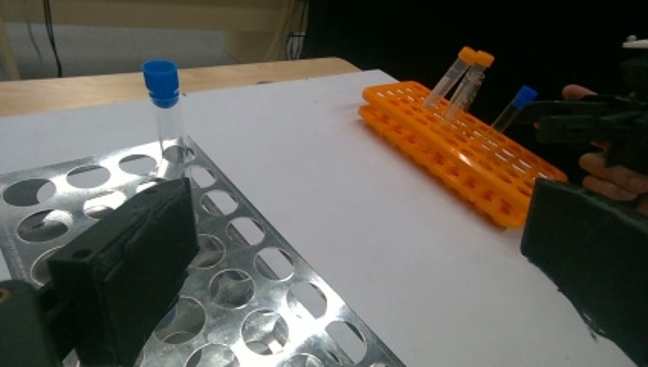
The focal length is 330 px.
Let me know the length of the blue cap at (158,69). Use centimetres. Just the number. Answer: 2.3
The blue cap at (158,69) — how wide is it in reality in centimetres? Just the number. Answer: 1.5
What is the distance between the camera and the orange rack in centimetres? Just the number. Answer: 35.8
